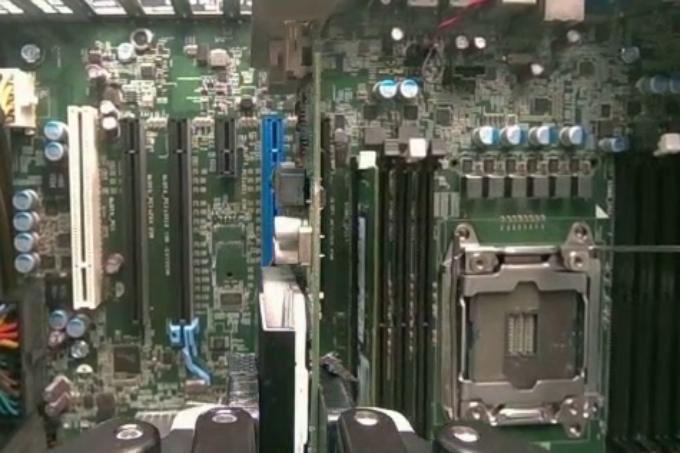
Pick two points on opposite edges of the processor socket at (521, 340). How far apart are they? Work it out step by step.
True span ~ 8.4 cm
Edges: (521, 247), (521, 425)
Span in the image = 425 - 247 = 178 px
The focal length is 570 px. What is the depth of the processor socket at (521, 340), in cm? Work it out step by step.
Distance from the camera = focal length * true span / span in the image = 570 * 8.4 / 178 = 26.9 cm
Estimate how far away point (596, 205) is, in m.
0.260
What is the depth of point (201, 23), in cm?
24.9
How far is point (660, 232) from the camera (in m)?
0.260
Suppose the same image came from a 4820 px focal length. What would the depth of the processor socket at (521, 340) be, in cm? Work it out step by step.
Distance from the camera = focal length * true span / span in the image = 4820 * 8.4 / 178 = 227.5 cm
